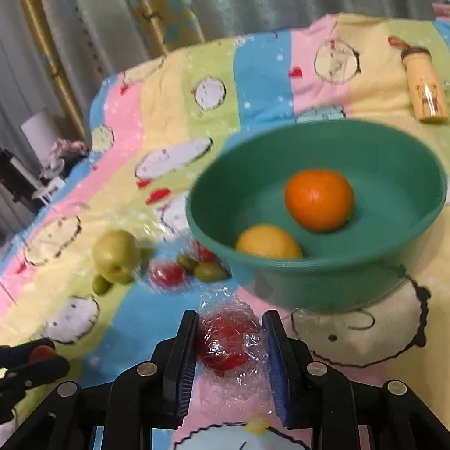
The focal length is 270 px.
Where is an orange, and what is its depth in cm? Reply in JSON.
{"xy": [318, 196], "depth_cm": 21.7}
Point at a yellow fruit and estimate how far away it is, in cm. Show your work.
Position in the image: (262, 240)
Edge pixels: (239, 236), (298, 246)
Span in pixels = √((298 − 239)² + (246 − 236)²) = 60 px
Actual span ≈ 4.6 cm
Depth = focal length × actual span / span in pixels = 270 × 4.6 / 60 = 20.7 cm
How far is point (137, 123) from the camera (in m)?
0.599
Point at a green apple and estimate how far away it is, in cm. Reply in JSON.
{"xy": [116, 254], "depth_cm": 25.9}
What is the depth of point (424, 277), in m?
0.172
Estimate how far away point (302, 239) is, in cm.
24.7
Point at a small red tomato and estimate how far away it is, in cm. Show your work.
Position in the image: (167, 274)
Edge pixels: (148, 274), (186, 274)
Span in pixels = 186 − 148 = 38 px
Actual span ≈ 3.5 cm
Depth = focal length × actual span / span in pixels = 270 × 3.5 / 38 = 24.9 cm
